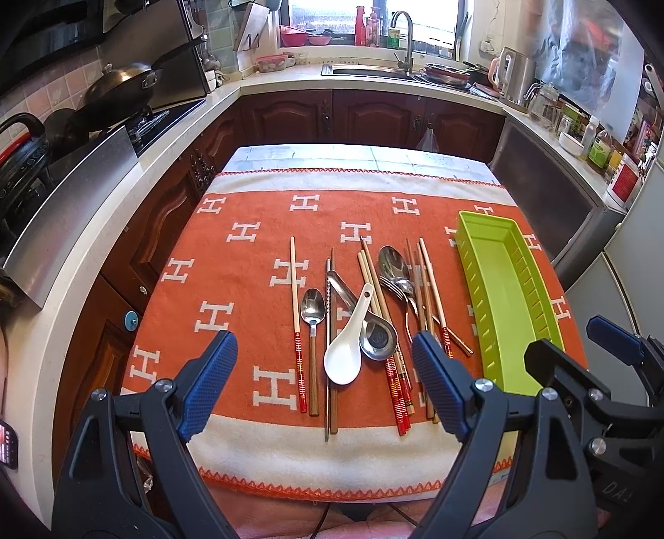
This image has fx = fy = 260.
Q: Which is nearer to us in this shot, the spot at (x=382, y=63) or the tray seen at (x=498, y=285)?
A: The tray seen at (x=498, y=285)
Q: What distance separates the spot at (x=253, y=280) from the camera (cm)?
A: 32.7 cm
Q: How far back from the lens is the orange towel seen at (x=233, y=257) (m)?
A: 0.351 m
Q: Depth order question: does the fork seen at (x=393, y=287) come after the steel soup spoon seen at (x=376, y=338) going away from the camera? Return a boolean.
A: True
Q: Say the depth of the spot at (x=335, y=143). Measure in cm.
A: 94.6 cm
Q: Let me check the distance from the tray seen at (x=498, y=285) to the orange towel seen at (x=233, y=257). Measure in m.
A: 0.392 m
